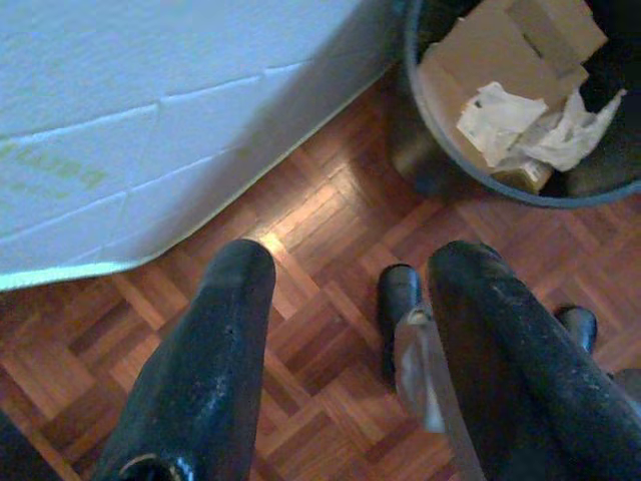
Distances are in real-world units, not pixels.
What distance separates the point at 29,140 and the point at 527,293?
202 mm

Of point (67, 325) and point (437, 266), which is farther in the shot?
point (67, 325)

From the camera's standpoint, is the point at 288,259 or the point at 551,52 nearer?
the point at 551,52

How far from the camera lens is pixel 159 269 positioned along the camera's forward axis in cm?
62.2

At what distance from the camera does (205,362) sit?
0.061m

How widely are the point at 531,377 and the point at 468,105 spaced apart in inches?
19.54

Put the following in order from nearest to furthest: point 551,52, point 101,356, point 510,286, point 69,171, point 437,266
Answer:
1. point 510,286
2. point 437,266
3. point 69,171
4. point 551,52
5. point 101,356

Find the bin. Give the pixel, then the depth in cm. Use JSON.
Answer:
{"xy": [521, 111], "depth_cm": 48.4}

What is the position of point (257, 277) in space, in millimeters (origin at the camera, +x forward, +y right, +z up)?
(88, -14, -7)

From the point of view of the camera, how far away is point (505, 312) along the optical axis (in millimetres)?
70

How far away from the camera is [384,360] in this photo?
0.622 metres

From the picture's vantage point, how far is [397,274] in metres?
0.616

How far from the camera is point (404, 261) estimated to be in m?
0.640

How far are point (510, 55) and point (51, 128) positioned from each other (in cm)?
48.0

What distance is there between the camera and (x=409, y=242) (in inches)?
25.16

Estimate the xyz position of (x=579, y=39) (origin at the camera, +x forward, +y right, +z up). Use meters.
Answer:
(0.438, 0.282, 0.224)

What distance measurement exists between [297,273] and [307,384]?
0.573 ft

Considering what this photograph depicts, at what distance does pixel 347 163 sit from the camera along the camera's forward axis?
63.4 centimetres
